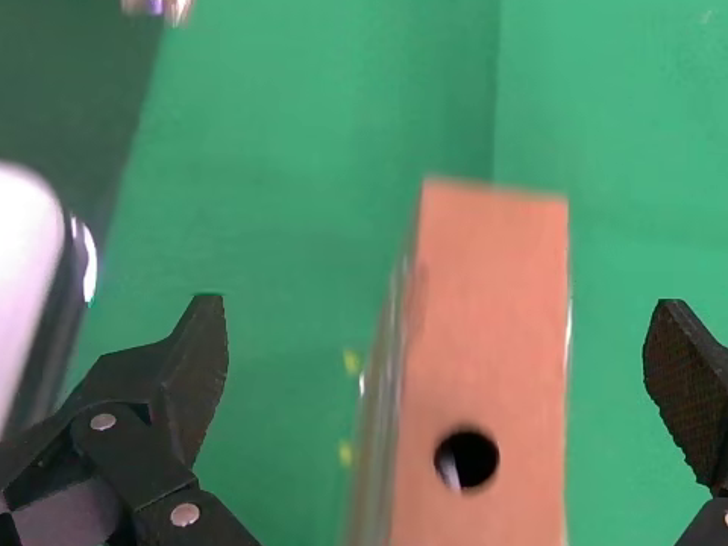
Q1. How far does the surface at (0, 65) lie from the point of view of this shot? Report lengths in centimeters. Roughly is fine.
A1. Approximately 50 cm.

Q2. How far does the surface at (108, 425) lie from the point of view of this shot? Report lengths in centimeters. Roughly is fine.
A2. Approximately 10 cm.

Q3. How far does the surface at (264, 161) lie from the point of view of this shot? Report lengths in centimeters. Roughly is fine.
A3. Approximately 48 cm.

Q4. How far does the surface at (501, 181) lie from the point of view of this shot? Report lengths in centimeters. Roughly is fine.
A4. Approximately 47 cm.

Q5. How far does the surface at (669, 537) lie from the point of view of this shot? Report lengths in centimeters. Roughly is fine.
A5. Approximately 40 cm.

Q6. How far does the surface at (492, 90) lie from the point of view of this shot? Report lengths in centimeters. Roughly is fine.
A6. Approximately 50 cm.

